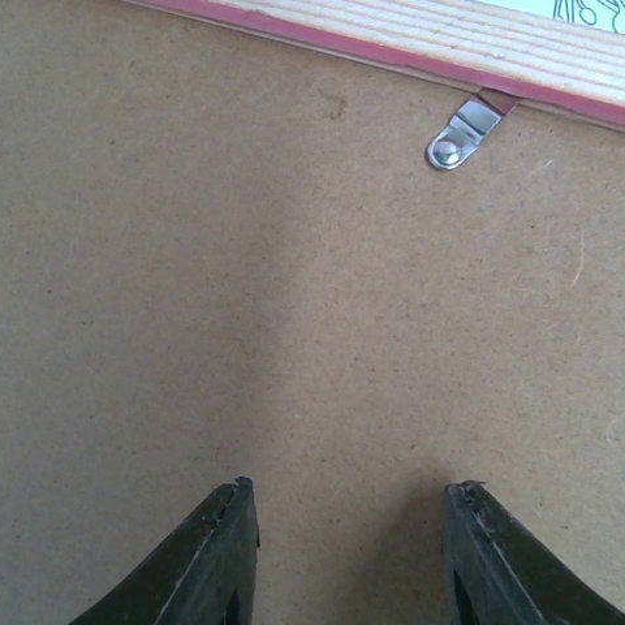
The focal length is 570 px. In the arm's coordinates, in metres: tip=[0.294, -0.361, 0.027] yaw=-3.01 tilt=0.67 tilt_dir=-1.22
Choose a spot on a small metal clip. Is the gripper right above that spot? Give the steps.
Small metal clip: at (490, 104)
Where the gripper would land: (360, 504)
Offset right in the picture ≈ 0.029 m
Offset up in the picture ≈ 0.079 m
Picture right, in the arm's axes = (cos(yaw), sin(yaw)) = (cos(-3.01), sin(-3.01)) = (-0.991, -0.131)
Picture up, in the arm's axes = (-sin(yaw), cos(yaw)) = (0.131, -0.991)
Move = offset right × picture right + offset up × picture up = 0.029 × (-0.991, -0.131) + 0.079 × (0.131, -0.991) = (-0.018, -0.082) m
New position = tip + move = (0.294, -0.361) + (-0.018, -0.082) = (0.276, -0.443) m
Length of the move = √((-0.018)² + (-0.082)²) = 0.084 m
Lined up (within 0.02 m)? 0.084 ≥ 0.02, so no
